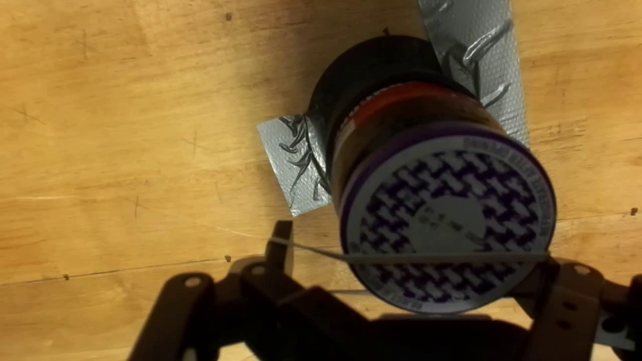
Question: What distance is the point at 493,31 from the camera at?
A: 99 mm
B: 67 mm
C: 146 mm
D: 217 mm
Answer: D: 217 mm

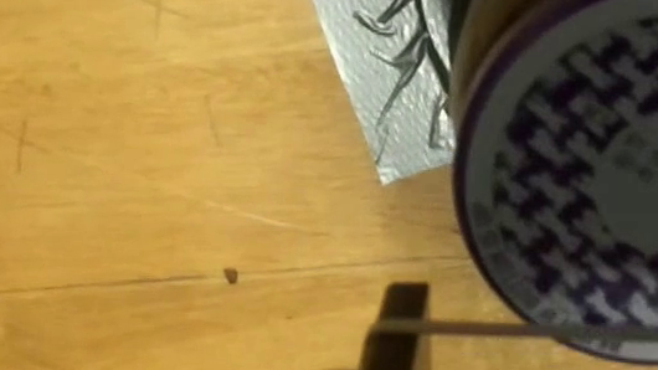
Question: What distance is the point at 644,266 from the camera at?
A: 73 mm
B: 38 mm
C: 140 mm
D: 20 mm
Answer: C: 140 mm

